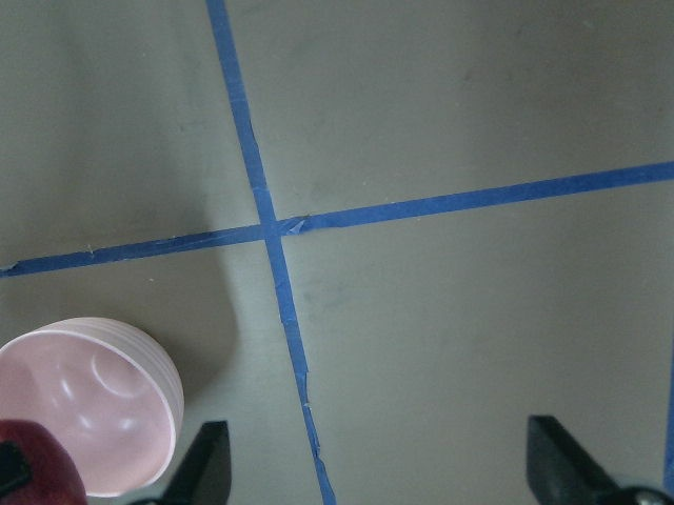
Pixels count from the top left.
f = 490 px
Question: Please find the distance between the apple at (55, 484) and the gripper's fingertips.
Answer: Measured from the fingertips, the apple at (55, 484) is 16.2 cm away.

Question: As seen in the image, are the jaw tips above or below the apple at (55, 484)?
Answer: In the image, the jaw tips are above the apple at (55, 484).

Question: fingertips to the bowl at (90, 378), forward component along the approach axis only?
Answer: The approach depth from the fingertips to the bowl at (90, 378) is about 18.0 cm.

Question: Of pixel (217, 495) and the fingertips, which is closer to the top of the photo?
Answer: The fingertips are nearer the top of the photo than pixel (217, 495).

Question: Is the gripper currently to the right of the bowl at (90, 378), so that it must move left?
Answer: Yes

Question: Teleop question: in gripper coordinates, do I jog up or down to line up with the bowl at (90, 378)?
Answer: In the gripper's frame, pointing straight at the bowl at (90, 378) requires the gripper to move down.

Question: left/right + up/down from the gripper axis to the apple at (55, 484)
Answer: To center the apple at (55, 484) on the tool axis, the gripper moves 14.2 cm left and 5.4 cm down.

